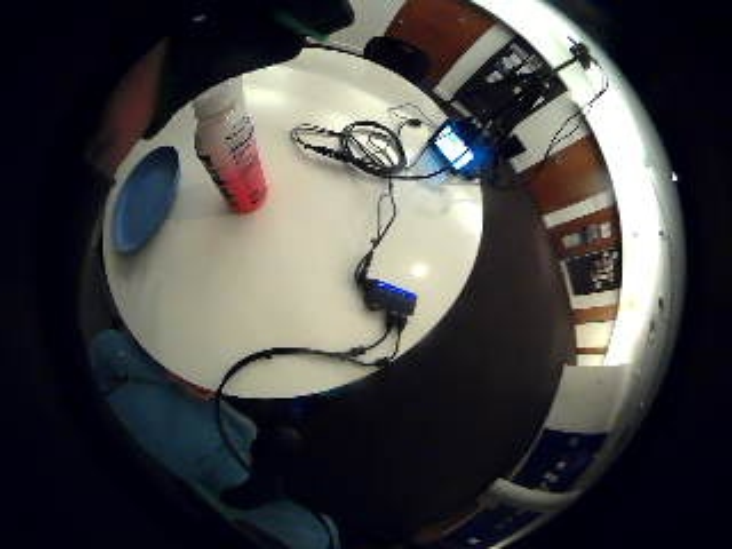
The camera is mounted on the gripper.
distance from camera to point (328, 355)?
Options: 63.2cm | 13.3cm | 37.6cm | 22.4cm
Answer: 22.4cm
what's the real distance point (271, 257) to point (328, 355)
Options: 16.6cm | 4.8cm | 11.0cm | 7.3cm
Answer: 16.6cm
From this vantage point, how far off is point (321, 280)?
Options: 25.4cm | 96.2cm | 39.6cm | 61.7cm
Answer: 25.4cm
How far into the scene is point (305, 241), counting from the camera?
Options: 25.8cm | 64.2cm | 40.7cm
Answer: 25.8cm
When you look at this photo, can you tell me which of the two, point (376, 204) or point (264, 261), is positioned farther away from the camera that took it?
Options: point (264, 261) | point (376, 204)
Answer: point (376, 204)
What's the distance from my viewpoint to point (353, 145)?
Options: 51.8cm | 20.3cm | 82.8cm | 32.4cm
Answer: 32.4cm
If you stretched a string from point (376, 204) straight to point (321, 280), how long would it be?
Options: 8.7cm | 66.3cm | 17.1cm | 33.7cm
Answer: 17.1cm
Point (271, 257) is less than 14cm from camera, true?
Options: No | Yes
Answer: No
